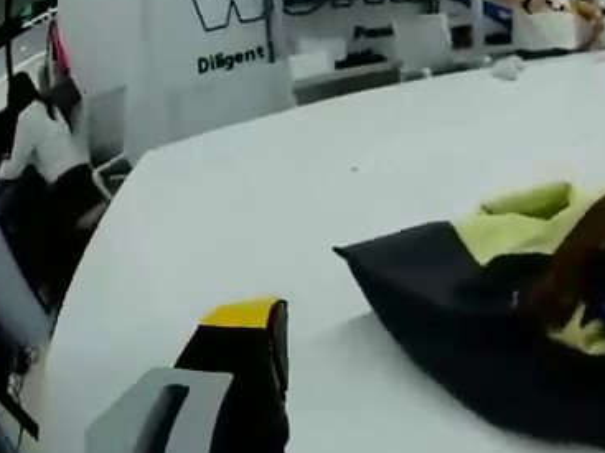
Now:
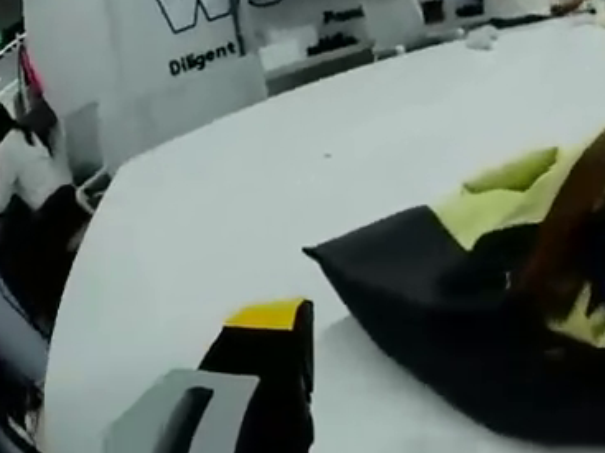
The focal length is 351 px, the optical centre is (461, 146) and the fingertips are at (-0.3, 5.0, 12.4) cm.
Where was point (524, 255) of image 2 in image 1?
[536, 275]
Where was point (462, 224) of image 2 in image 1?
[478, 242]
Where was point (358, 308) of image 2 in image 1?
[380, 307]
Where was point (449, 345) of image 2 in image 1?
[461, 346]
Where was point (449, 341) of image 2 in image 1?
[462, 342]
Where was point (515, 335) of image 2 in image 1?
[519, 342]
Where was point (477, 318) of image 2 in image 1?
[488, 323]
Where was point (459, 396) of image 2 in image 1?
[467, 393]
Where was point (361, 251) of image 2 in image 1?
[388, 255]
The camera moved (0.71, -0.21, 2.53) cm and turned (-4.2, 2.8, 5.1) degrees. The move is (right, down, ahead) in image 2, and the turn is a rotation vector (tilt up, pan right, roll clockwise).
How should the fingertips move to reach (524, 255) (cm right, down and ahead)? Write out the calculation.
In image 1: (536, 275)
Lens distortion: too large to triangulate
Depth by eye ≈ 19.3 cm
Right of the camera ≈ 3.7 cm
Down from the camera ≈ 6.3 cm
From the fingertips = (right, down, depth) - fingertips = (3.7, 6.3, 19.3) - (-0.3, 5.0, 12.4) = (4.0, 1.3, 6.9) cm
Is that point where the fingertips would close? no
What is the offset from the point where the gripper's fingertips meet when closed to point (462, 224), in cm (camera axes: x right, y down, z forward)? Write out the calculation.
In image 1: (478, 242)
Lens distortion: too large to triangulate
Depth by eye ≈ 23.2 cm
Right of the camera = (x - centre x) * depth / focal length = (462 - 461) * 23.2 / 351 = 0.1 cm
Down from the camera = (y - centre y) * depth / focal length = (224 - 146) * 23.2 / 351 = 5.2 cm
From the fingertips = (right, down, depth) - fingertips = (0.1, 5.2, 23.2) - (-0.3, 5.0, 12.4) = (0.4, 0.2, 10.8) cm
Is that point where the fingertips would close? no
